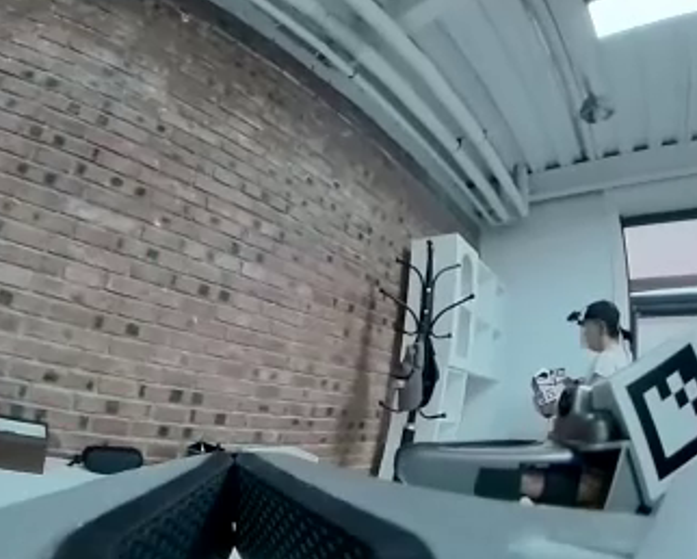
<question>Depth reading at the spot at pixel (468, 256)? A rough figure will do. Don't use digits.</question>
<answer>one hundred ninety centimetres</answer>
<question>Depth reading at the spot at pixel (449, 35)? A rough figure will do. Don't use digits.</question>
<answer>one hundred seventy-one centimetres</answer>
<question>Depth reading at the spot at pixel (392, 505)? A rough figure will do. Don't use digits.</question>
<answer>seven centimetres</answer>
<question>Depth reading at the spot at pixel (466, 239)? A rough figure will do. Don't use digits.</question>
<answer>two hundred eighty-seven centimetres</answer>
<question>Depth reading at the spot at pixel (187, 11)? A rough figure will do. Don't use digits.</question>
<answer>one hundred centimetres</answer>
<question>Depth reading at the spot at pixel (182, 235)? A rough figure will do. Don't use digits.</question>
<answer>ninety-three centimetres</answer>
